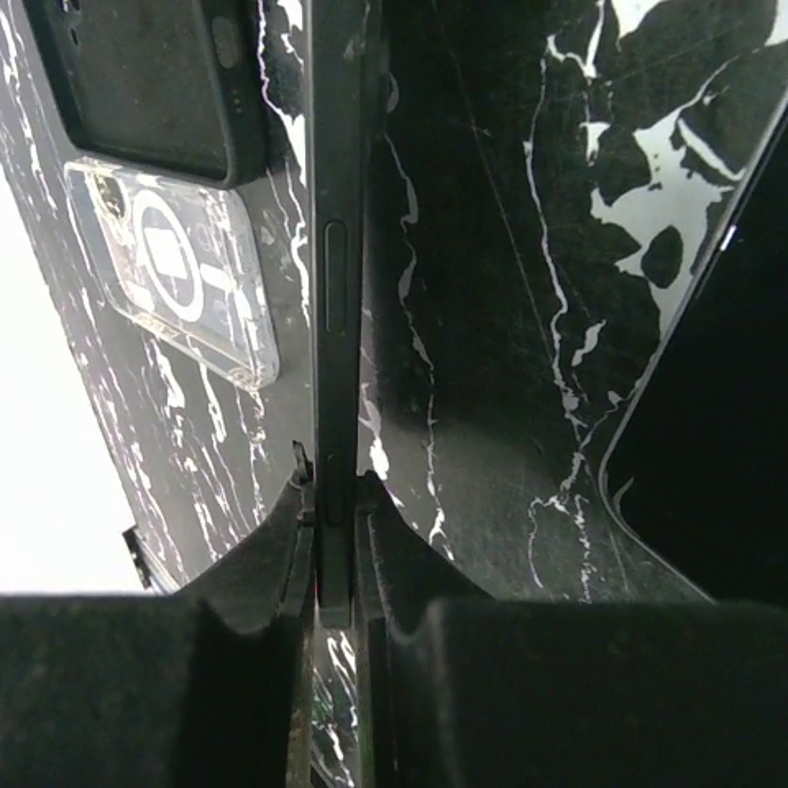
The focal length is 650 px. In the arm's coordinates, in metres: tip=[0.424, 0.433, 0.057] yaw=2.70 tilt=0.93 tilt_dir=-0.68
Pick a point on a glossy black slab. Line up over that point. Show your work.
Glossy black slab: at (755, 411)
Spot straight below the gripper: (448, 426)
Gap right in the picture ≈ 0.063 m
Gap up in the picture ≈ 0.050 m
Picture right, in the arm's axes = (cos(yaw), sin(yaw)) = (cos(2.70), sin(2.70)) = (-0.904, 0.427)
Picture up, in the arm's axes = (-sin(yaw), cos(yaw)) = (-0.427, -0.904)
Move = gap right × picture right + gap up × picture up = 0.063 × (-0.904, 0.427) + 0.050 × (-0.427, -0.904) = (-0.078, -0.018) m
New position = tip + move = (0.424, 0.433) + (-0.078, -0.018) = (0.346, 0.415) m
Length of the move = √((-0.078)² + (-0.018)²) = 0.080 m
Lined up before moving (within 0.02 m)? 0.080 ≥ 0.02, so no
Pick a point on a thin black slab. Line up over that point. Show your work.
Thin black slab: at (337, 281)
Spot straight below the gripper: (448, 426)
Gap right in the picture ≈ 0.011 m (as if seen from straight overhead; perspective puts the point's pixel left of the landing spot)
Gap up in the picture ≈ 0.061 m
Picture right, in the arm's axes = (cos(yaw), sin(yaw)) = (cos(2.70), sin(2.70)) = (-0.904, 0.427)
Picture up, in the arm's axes = (-sin(yaw), cos(yaw)) = (-0.427, -0.904)
Move = gap right × picture right + gap up × picture up = 0.011 × (-0.904, 0.427) + 0.061 × (-0.427, -0.904) = (-0.036, -0.050) m
New position = tip + move = (0.424, 0.433) + (-0.036, -0.050) = (0.388, 0.383) m
Length of the move = √((-0.036)² + (-0.050)²) = 0.062 m
Lined up before moving (within 0.02 m)? 0.062 ≥ 0.02, so no
